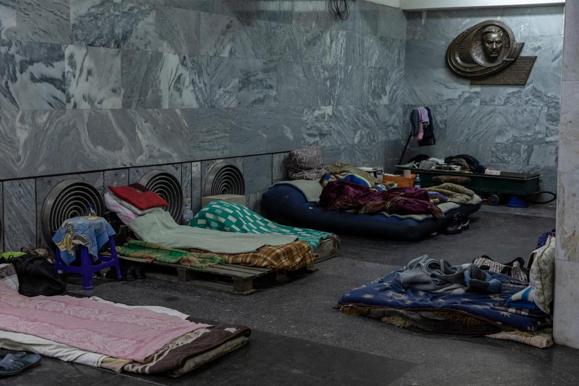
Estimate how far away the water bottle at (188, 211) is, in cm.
848.4
